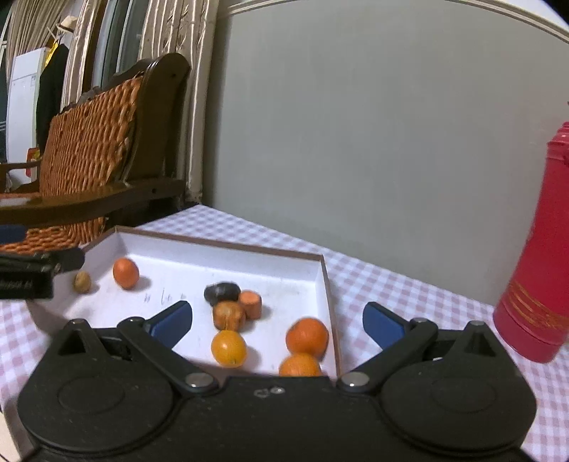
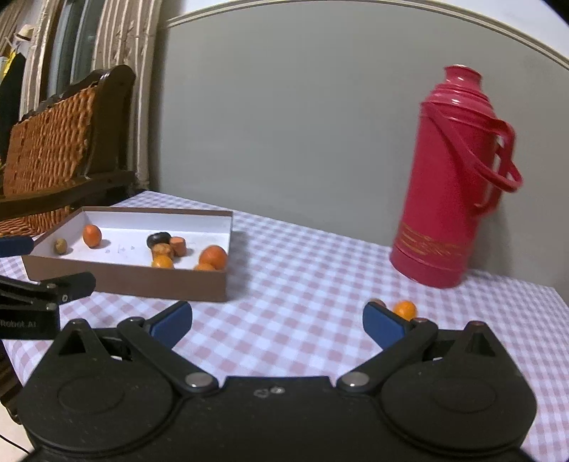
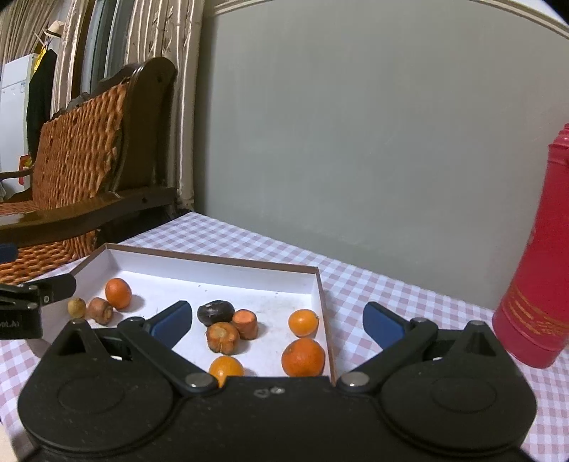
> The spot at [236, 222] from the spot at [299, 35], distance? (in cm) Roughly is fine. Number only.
46
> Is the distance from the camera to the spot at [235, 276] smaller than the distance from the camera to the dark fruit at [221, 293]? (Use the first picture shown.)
Nope.
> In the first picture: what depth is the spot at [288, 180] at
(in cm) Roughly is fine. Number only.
56
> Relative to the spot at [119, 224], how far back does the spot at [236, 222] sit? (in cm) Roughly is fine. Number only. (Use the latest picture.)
12
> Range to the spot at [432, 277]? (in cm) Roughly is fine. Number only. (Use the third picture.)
42
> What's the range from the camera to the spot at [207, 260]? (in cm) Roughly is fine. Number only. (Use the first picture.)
38
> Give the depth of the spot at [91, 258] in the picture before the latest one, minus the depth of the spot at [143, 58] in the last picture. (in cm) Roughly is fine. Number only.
-19
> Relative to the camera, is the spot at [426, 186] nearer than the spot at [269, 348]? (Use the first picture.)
Nope.
